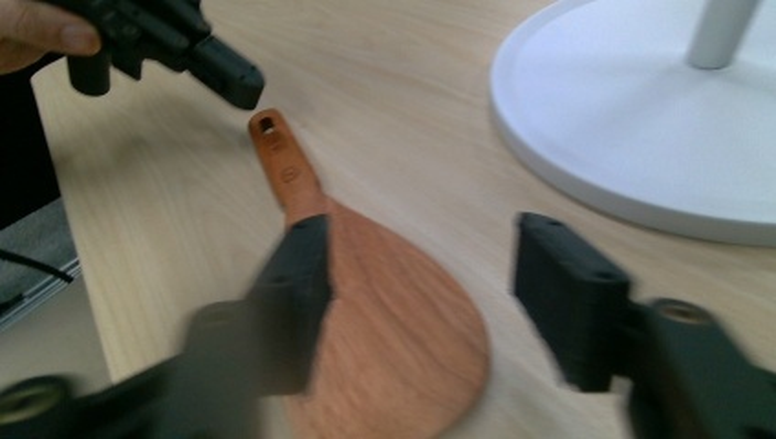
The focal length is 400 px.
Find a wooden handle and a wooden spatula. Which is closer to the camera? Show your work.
Wooden handle: at (291, 178), depth ≈ 21.2 cm
Wooden spatula: at (403, 364), depth ≈ 13.6 cm
Compare the depths: 13.6 < 21.2
Closer to the camera: wooden spatula
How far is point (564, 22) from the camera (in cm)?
24.5
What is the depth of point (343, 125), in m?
0.247
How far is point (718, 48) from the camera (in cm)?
18.1
